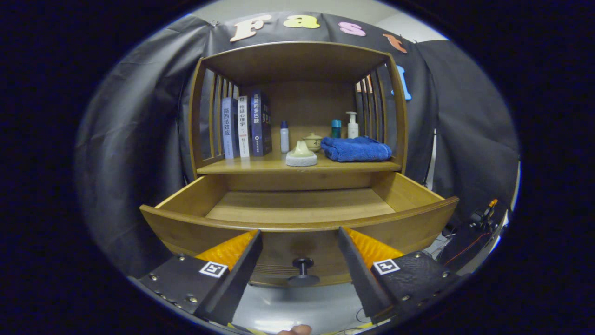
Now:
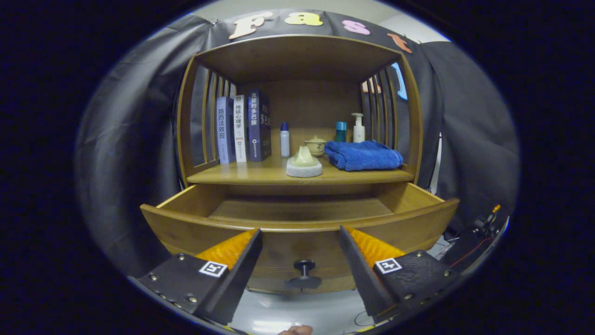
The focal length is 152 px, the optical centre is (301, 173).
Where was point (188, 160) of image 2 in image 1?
[198, 155]
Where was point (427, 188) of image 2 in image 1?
[423, 183]
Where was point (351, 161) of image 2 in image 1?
[343, 153]
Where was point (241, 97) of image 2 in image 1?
[244, 98]
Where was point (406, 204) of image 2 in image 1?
[398, 193]
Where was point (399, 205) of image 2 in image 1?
[390, 194]
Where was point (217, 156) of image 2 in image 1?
[222, 151]
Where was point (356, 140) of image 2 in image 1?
[350, 136]
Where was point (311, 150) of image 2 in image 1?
[308, 144]
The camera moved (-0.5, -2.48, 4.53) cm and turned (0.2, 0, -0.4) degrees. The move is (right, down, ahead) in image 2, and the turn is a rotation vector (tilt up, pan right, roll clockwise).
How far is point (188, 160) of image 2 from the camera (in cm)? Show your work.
In image 1: (198, 155)
Lens distortion: too large to triangulate
Depth by eye ≈ 28.8 cm
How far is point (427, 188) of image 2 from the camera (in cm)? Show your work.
In image 1: (423, 183)
Lens distortion: too large to triangulate
Depth by eye ≈ 83.1 cm
